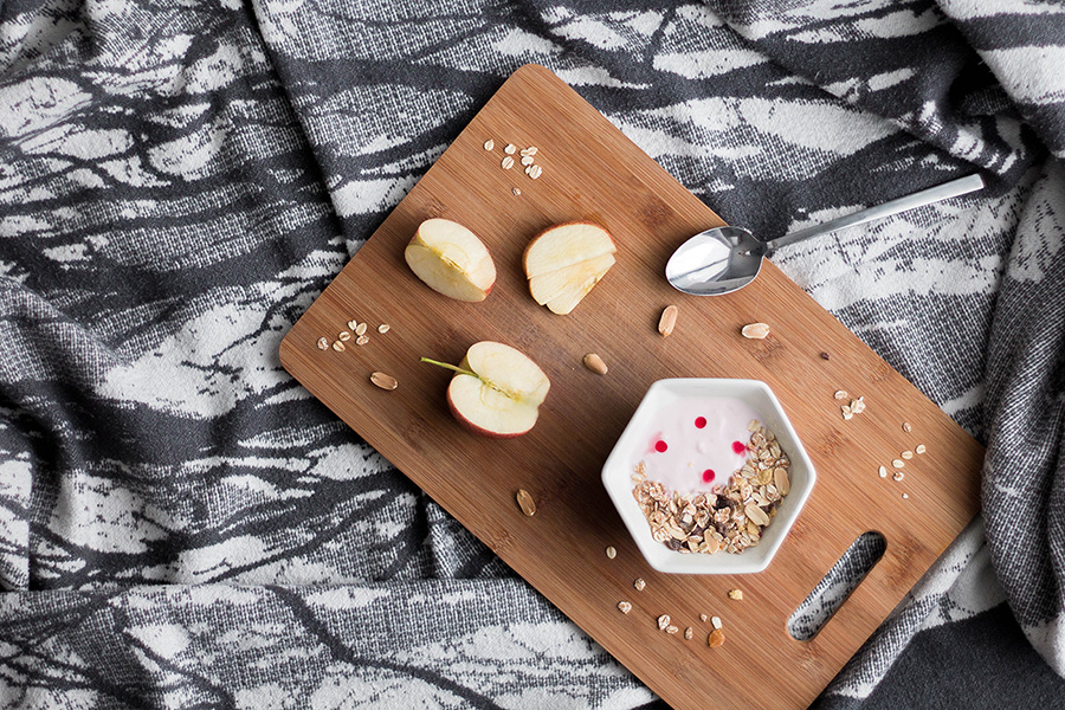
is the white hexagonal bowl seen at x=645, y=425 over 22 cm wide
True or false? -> false
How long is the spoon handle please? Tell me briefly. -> Best guess, 13.2 cm.
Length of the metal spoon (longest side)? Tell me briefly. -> close to 19.8 cm
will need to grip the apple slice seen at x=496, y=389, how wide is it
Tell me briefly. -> 5.4 cm
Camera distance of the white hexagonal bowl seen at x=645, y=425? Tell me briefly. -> That's 65.6 cm.
